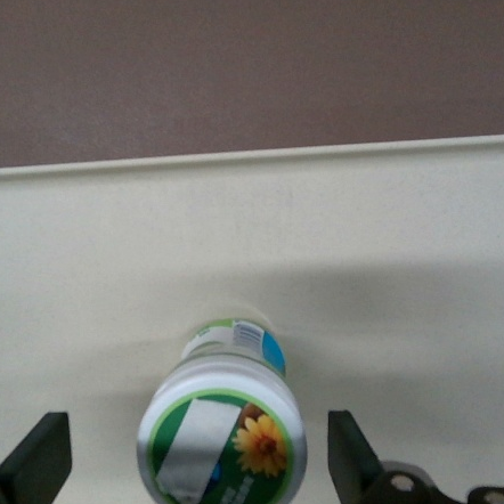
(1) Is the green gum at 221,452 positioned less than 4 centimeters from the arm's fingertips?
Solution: yes
